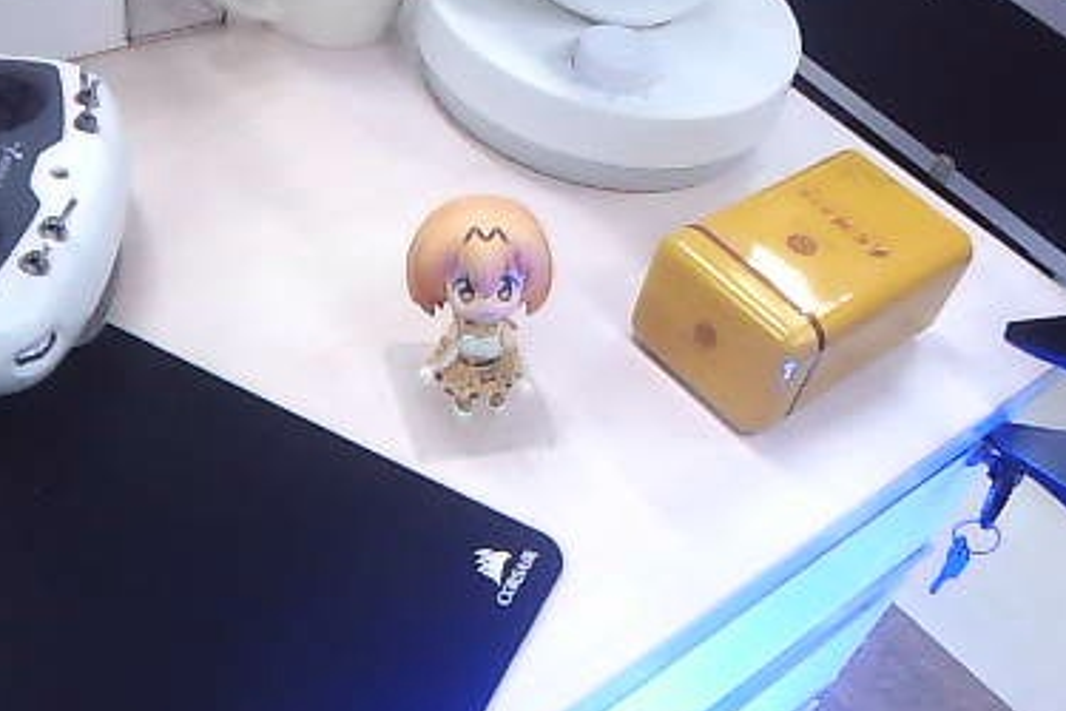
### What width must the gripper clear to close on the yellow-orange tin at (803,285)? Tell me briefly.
I'd say 9.2 centimetres.

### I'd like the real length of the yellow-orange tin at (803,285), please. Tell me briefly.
It measures roughly 14.8 centimetres.

